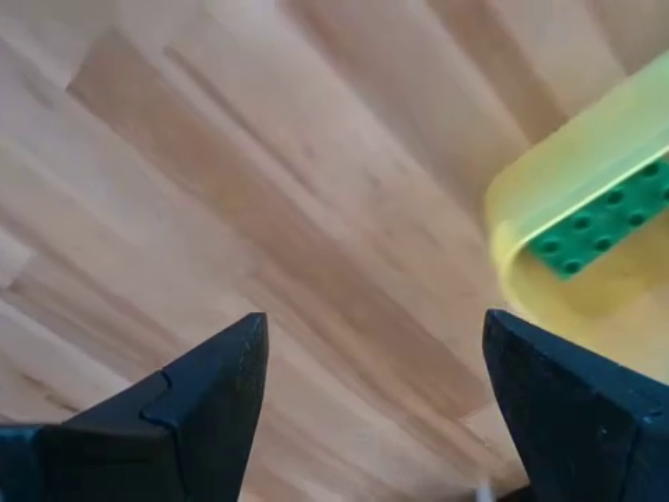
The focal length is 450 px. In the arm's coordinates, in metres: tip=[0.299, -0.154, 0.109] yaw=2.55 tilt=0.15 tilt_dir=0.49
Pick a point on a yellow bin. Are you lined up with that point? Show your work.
Yellow bin: pixel (668, 314)
Going straight down, the gripper lands at: (378, 172)
Gap right in the image ≈ 0.166 m
Gap up in the image ≈ -0.082 m
Image right, in the arm's axes = (cos(yaw), sin(yaw)) = (cos(2.55), sin(2.55)) = (-0.830, 0.558)
Image up, in the arm's axes = (-sin(yaw), cos(yaw)) = (-0.558, -0.830)
Move = gap right × image right + gap up × image up = 0.166 × (-0.830, 0.558) + (-0.082) × (-0.558, -0.830) = (-0.092, 0.161) m
Target = tip + move = (0.299, -0.154) + (-0.092, 0.161) = (0.207, 0.007) m
Length of the move = √((-0.092)² + 0.161²) = 0.185 m
Lined up (within 0.02 m)? 0.185 ≥ 0.02, so no
